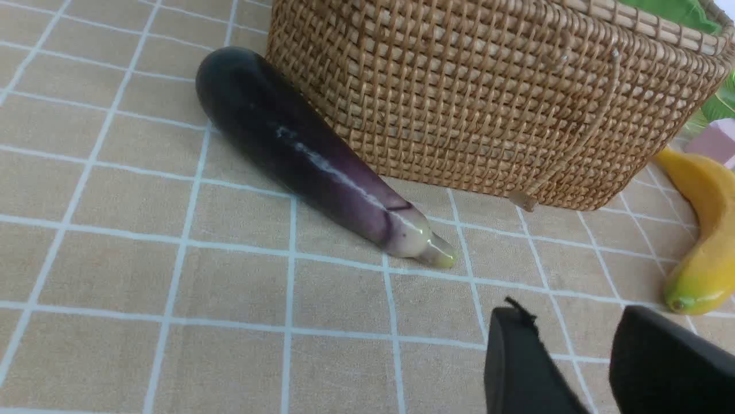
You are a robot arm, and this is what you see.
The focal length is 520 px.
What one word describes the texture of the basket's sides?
Woven
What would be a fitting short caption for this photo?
A dark purple eggplant and a yellow banana-like item lie near a wicker basket on a tiled-look surface.
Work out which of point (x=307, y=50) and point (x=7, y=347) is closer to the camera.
Point (x=7, y=347)
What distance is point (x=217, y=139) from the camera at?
11.4 inches
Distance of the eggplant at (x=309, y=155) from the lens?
10.0 inches
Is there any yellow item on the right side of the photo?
Yes, a curved yellow item lies on the right side.
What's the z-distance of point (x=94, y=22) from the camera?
12.7 inches
